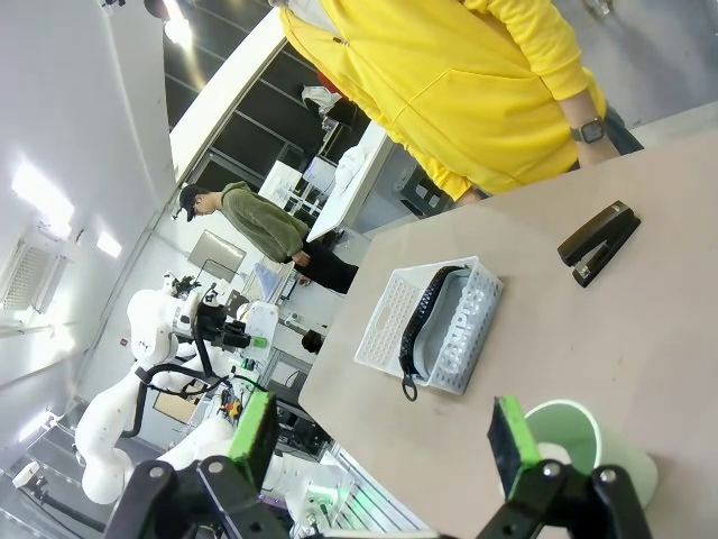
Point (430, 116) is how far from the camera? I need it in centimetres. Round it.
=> 70 centimetres.
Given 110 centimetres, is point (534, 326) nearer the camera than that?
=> Yes.
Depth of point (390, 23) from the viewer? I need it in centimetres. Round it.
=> 58 centimetres.
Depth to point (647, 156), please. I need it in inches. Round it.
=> 17 inches.
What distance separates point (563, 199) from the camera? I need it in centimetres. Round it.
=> 61 centimetres.
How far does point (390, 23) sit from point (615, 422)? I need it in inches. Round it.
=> 26 inches.
